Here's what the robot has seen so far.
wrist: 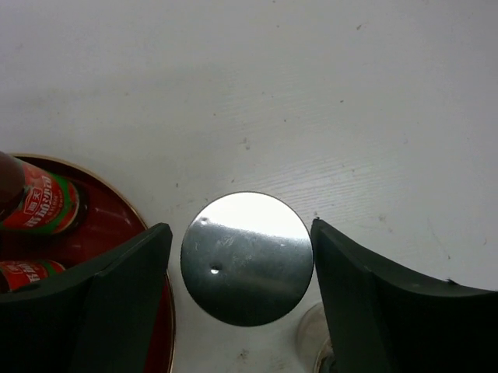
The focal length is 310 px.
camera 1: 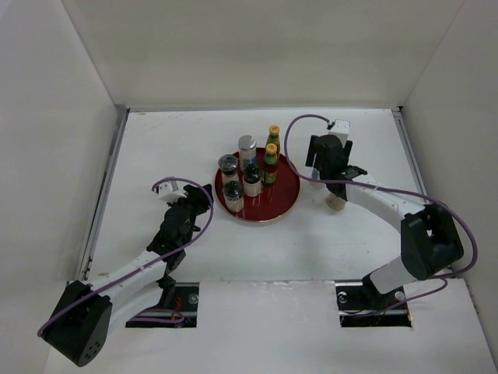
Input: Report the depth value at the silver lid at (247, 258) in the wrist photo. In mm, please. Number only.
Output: 129
